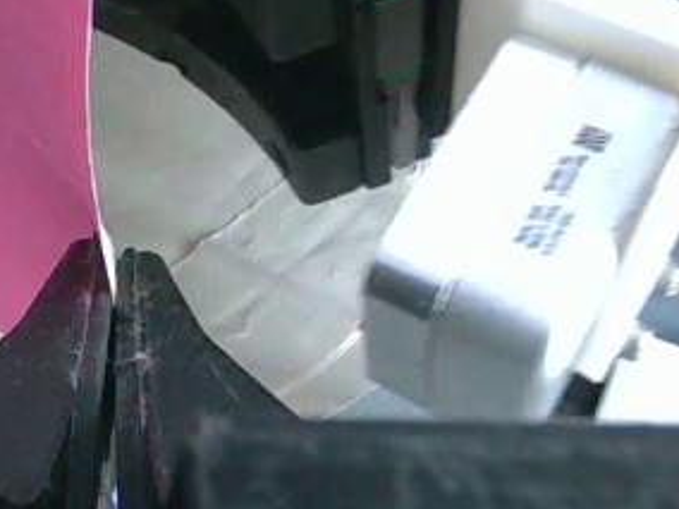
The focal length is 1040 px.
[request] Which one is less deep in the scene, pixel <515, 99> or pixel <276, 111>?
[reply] Pixel <515, 99>
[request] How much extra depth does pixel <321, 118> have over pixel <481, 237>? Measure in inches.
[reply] 2.3 inches
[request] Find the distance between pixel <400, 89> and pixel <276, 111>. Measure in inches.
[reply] 0.9 inches
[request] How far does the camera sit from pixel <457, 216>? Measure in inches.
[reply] 4.9 inches
